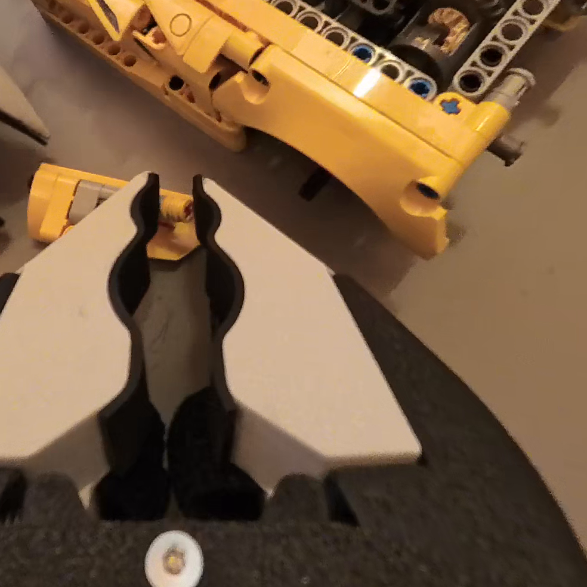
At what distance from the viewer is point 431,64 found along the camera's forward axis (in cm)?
14.0

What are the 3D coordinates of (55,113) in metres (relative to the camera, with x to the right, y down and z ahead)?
(-0.090, -0.068, 0.157)

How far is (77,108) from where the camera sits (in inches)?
6.20

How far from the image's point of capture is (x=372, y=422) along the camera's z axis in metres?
0.07

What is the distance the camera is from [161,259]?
0.507 ft

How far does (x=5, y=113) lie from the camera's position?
12.6 cm

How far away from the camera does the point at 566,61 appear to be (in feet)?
0.55

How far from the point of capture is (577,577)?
65mm

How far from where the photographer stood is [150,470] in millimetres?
148

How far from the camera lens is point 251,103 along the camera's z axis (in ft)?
0.39
